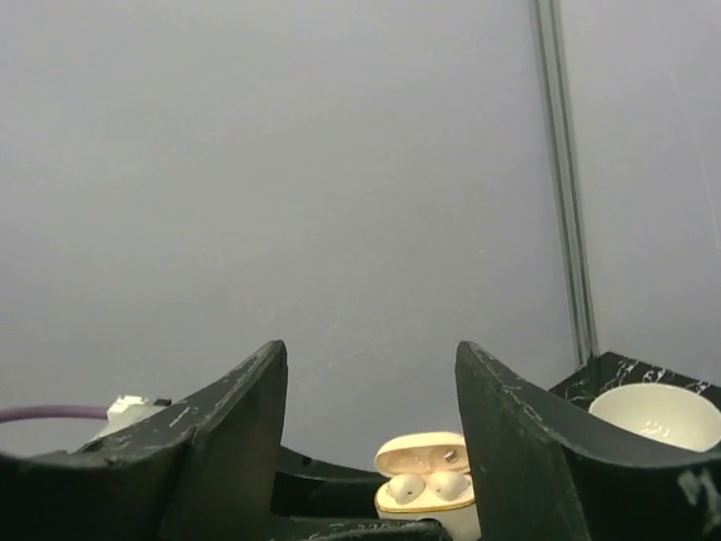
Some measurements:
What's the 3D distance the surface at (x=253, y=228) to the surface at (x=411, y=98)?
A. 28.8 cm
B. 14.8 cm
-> A
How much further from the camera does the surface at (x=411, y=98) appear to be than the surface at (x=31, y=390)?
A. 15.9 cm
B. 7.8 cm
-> A
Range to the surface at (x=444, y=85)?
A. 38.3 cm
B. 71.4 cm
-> B
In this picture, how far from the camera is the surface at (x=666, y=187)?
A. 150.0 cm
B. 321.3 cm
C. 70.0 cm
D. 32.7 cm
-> C
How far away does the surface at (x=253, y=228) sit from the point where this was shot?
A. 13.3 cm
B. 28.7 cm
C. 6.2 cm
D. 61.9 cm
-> D
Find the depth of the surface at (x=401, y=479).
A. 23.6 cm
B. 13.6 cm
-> A
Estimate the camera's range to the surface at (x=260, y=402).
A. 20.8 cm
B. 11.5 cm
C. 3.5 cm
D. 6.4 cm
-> B
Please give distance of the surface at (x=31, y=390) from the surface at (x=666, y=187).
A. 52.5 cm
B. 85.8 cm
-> B
